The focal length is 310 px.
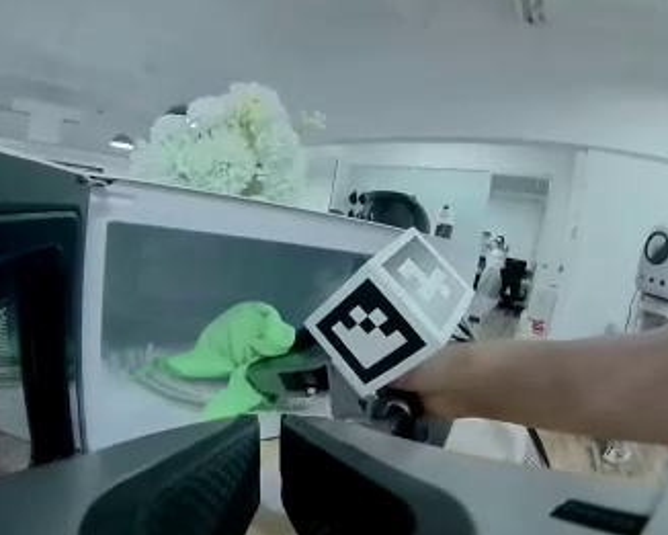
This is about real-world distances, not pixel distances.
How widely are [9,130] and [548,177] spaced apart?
943.7cm

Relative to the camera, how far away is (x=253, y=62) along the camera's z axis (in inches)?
158.52

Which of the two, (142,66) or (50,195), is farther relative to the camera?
(142,66)

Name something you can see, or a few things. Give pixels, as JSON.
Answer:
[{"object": "round clear glass turntable plate", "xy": [144, 374]}]

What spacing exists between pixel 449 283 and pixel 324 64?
4.343 metres

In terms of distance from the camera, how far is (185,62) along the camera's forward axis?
12.650 feet

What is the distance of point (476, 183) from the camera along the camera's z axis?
4680mm

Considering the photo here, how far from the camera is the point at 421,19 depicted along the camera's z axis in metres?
2.984

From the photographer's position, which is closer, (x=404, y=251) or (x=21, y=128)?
(x=404, y=251)

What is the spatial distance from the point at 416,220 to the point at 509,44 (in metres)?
3.093

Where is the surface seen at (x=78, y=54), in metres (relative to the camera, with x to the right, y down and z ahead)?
(-3.743, -3.359, 3.133)

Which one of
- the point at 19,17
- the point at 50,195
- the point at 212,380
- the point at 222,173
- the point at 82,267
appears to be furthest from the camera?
the point at 19,17

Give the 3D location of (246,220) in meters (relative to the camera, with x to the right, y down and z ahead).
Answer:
(-0.071, -0.039, 0.247)

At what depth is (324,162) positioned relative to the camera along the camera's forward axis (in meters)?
5.562

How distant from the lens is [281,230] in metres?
0.268

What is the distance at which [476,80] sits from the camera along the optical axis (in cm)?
284.9

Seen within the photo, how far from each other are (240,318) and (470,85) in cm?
355.0

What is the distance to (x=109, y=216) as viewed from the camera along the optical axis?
0.184m
